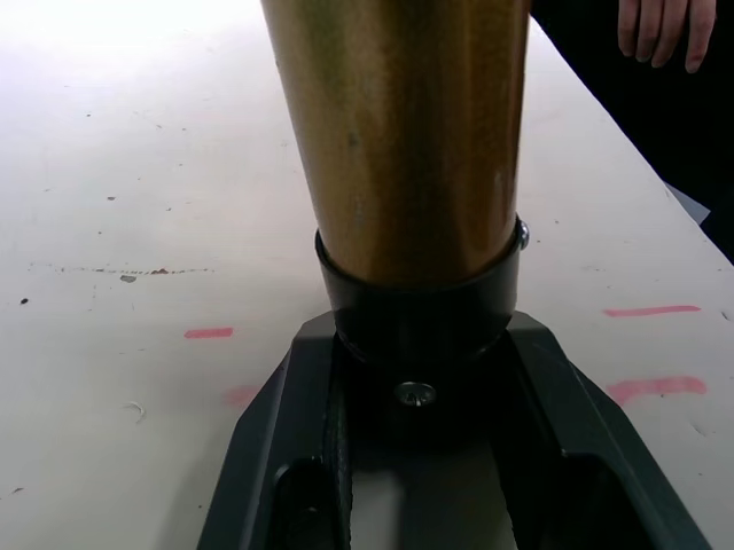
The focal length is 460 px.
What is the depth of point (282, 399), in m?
0.063
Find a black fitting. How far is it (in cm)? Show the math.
Location: (427, 329)
Opposite edges: (332, 305), (515, 293)
Apparent size = sqrt((515 - 332)^2 + (305 - 293)^2) = 183 px
Actual size ≈ 2.7 cm
Depth = focal length * actual size / apparent size = 460 * 2.7 / 183 = 6.8 cm
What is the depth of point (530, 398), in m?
0.063
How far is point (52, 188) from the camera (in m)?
0.148
